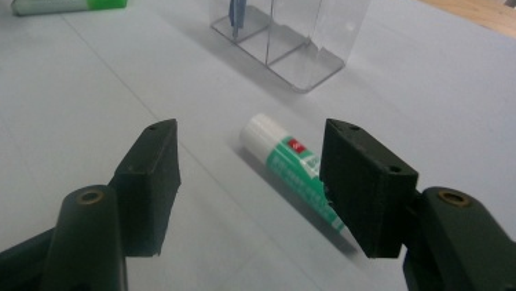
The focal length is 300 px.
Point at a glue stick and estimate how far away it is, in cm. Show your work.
Pixel: (291, 163)
Endpoints: (287, 185), (315, 155)
Size in the image = sqrt((315 - 287)^2 + (185 - 155)^2) = 41 px
True size ≈ 2.4 cm
Distance from the camera = focal length * true size / size in the image = 300 * 2.4 / 41 = 17.6 cm
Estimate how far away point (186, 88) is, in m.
0.247
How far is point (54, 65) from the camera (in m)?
0.270
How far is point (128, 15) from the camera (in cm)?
31.7
